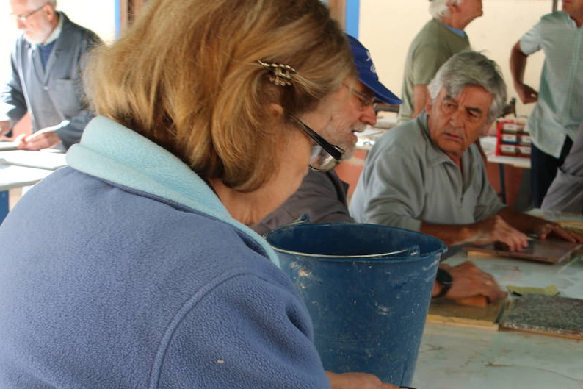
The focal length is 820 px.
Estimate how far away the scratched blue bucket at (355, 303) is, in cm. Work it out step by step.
Opposite edges: (274, 250), (445, 250)
Actual span ≈ 29.1 cm
Span in pixels = 445 - 274 = 171 px
Distance from the camera = focal length * actual span / span in pixels = 820 * 29.1 / 171 = 139.5 cm
